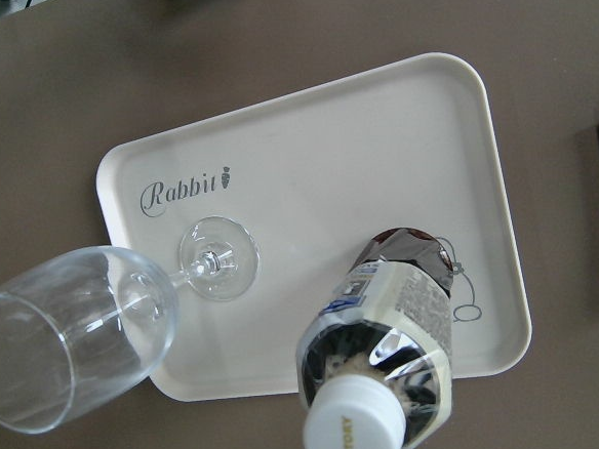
The bottle at <389, 329> — depth (metres)? No need to be exact. Digits only. -> 0.17
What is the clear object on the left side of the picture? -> It is a stemmed wine glass.
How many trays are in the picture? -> One tray.
what's the real distance the bottle at <389, 329> to the spot at <64, 385>
I need it in metres. No need to be exact. Digits only. -> 0.14
Tell me the distance from the camera to the spot at <313, 30>. I need it in metres. No need to be exact. Digits only. -> 0.34
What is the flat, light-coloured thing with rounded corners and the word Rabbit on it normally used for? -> It is normally used for carrying or serving food and drinks.
